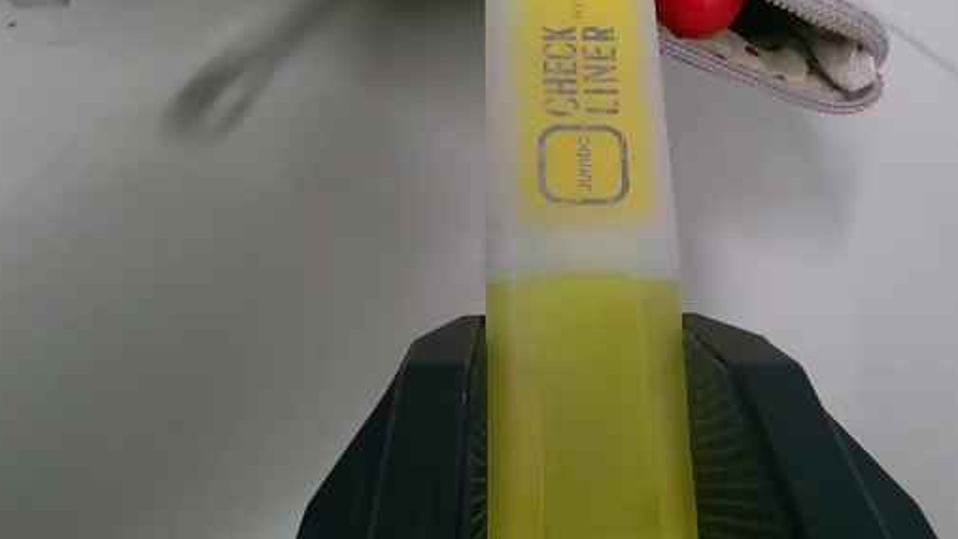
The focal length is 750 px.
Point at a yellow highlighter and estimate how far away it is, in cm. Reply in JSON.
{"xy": [588, 471], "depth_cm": 8.6}
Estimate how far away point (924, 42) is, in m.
0.267
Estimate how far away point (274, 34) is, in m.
0.204
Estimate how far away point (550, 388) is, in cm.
8.9
